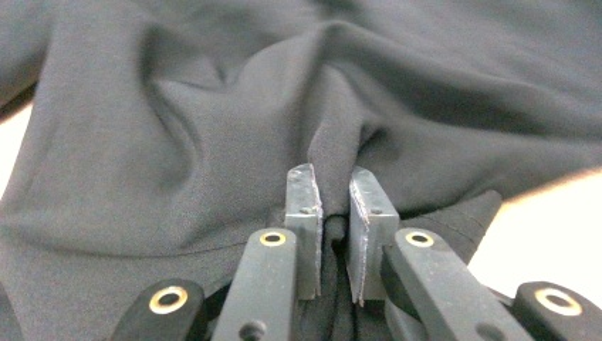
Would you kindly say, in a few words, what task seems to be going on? Gripping a piece of dark fabric
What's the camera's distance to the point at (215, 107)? 0.151 m
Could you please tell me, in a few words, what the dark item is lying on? A pale, bright surface
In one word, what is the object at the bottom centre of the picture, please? Gripper
